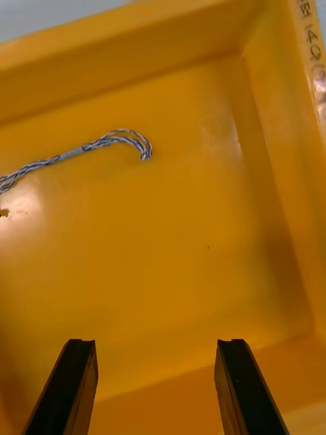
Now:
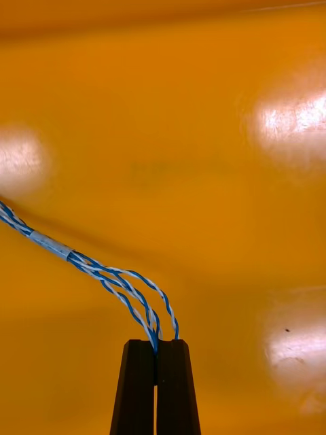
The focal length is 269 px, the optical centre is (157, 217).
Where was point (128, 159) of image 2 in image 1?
[96, 167]
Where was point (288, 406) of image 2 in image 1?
[225, 300]
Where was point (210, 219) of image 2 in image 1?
[148, 191]
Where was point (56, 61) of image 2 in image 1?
[50, 124]
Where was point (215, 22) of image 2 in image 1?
[127, 89]
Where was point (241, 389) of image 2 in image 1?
[193, 294]
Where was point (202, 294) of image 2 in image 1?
[154, 236]
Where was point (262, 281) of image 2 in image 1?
[187, 221]
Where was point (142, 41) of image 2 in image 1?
[92, 105]
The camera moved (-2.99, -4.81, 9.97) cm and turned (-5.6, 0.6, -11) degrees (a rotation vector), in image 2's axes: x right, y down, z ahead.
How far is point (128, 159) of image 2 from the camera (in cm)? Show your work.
Same point in image 1: (96, 167)
Lens distortion: small
Corrected for the turn = (96, 167) rotated by (5.6, -0.6, 11) degrees = (105, 128)
Parallax in y = 128 - 159 = -31 px
Pixels from centre = 128 - 217 = -89 px
Depth = (focal length * move down - pixels from centre * move ahead) / parallax = (269 * (-4.81) - (-89) * 9.97) / (-31) = (-1293.89 - (-887.33)) / (-31) = -406.56 / (-31) = 13.1 cm
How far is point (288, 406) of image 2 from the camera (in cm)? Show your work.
Same point in image 1: (225, 300)
Lens distortion: too large to triangulate
Estimated depth ≈ 15.6 cm
